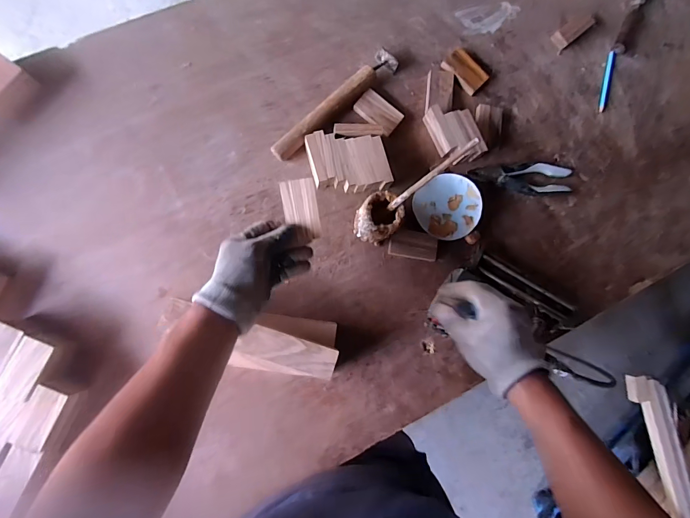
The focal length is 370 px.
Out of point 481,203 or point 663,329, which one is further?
point 663,329

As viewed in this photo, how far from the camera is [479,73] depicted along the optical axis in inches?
26.96

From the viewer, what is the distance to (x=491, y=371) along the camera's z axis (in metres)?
0.426

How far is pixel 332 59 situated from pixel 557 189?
475 mm

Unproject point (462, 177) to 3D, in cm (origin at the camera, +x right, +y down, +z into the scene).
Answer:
(20.5, -14.1, 64.5)

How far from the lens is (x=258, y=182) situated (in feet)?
2.094

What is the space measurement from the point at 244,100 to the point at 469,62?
41.2cm

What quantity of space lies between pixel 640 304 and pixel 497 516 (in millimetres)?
1036

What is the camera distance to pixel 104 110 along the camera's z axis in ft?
2.008

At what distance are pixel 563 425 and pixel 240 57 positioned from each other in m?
0.703

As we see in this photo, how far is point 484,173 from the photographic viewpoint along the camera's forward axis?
0.671m

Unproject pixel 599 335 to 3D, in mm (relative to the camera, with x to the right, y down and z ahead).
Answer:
(1185, 354, 1729)

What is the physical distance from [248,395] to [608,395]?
4.982 ft

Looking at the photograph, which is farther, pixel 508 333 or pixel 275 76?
pixel 275 76

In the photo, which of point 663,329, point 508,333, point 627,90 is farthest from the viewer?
point 663,329

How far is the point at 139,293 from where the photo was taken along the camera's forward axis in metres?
0.592

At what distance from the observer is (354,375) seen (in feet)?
2.017

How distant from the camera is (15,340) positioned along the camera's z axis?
1.686 feet

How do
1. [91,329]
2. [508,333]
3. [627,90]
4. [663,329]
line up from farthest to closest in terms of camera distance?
[663,329] > [627,90] > [91,329] > [508,333]

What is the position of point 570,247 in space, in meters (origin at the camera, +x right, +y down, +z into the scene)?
(0.413, -0.021, 0.679)

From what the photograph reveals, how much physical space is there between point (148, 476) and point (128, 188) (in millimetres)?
456

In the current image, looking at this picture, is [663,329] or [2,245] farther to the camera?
[663,329]

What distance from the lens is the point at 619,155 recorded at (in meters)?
0.721
